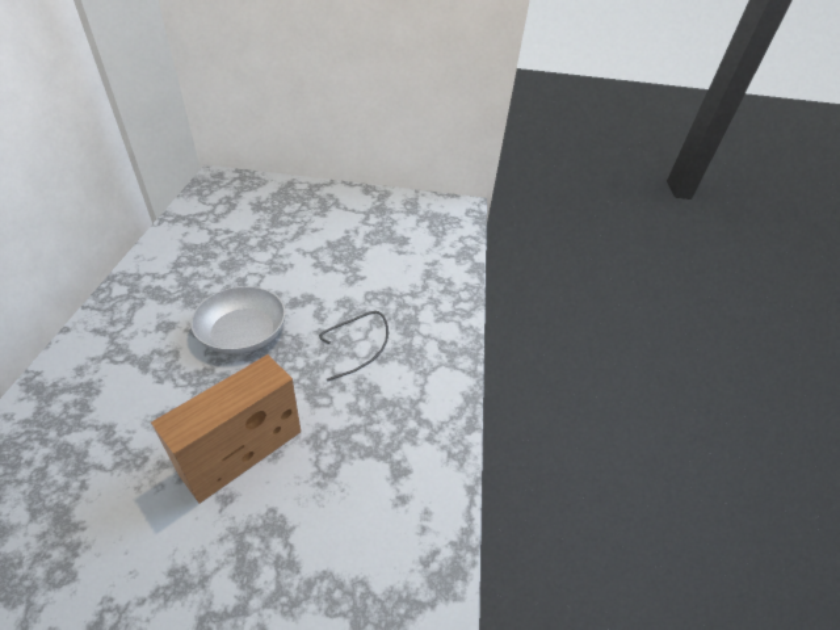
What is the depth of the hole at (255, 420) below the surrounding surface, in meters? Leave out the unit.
0.010

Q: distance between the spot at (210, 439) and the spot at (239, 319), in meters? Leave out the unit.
0.282

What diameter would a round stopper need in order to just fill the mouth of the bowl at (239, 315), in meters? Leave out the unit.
0.126

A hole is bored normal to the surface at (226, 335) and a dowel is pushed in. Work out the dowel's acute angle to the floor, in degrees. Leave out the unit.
90

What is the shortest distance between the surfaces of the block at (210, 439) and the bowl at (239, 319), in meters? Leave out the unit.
0.092

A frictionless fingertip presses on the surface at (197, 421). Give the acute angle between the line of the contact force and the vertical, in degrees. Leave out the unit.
0

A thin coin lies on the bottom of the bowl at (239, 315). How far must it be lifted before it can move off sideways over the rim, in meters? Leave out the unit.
0.028

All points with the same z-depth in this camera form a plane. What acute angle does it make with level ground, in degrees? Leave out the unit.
46

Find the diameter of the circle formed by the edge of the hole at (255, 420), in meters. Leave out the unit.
0.026

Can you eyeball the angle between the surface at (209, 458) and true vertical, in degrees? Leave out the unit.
0

